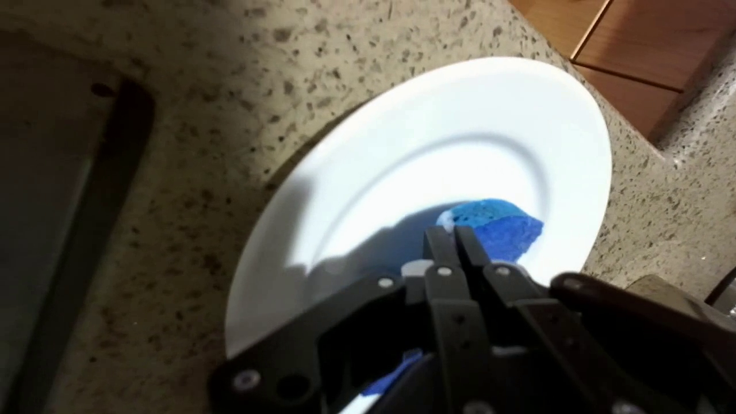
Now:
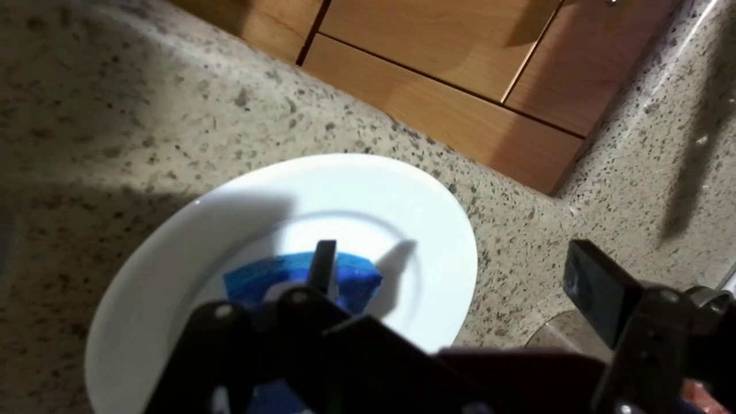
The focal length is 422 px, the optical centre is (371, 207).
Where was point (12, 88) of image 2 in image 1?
out of view
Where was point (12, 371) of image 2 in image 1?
[135, 309]
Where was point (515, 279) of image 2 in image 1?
[615, 235]
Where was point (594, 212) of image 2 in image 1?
[696, 166]
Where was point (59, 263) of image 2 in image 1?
[205, 175]
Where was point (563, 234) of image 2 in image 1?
[665, 188]
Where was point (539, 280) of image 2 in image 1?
[634, 238]
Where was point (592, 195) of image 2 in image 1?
[698, 147]
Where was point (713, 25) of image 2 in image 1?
out of view
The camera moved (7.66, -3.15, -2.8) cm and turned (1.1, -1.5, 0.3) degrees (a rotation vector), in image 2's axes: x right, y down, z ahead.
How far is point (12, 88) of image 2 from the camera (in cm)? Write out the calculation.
In image 1: out of view, so can't triangulate
Depth by eye ≈ 14.3 cm
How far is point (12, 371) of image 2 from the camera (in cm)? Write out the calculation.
In image 1: (135, 309)
Lens distortion: small
With the camera's turn undone = (135, 309) rotated by (-1.1, 1.5, -0.3) degrees = (149, 317)
Disparity in x = 149 - 12 = 137 px
Pixels from centre = 149 - 371 = -222 px
Depth = (focal length · move right - pixels from centre · move ahead) / disparity = (422 · 7.66 - (-222) · (-2.8)) / 137 = (3232.52 - 621.6) / 137 = 2610.92 / 137 = 19.1 cm
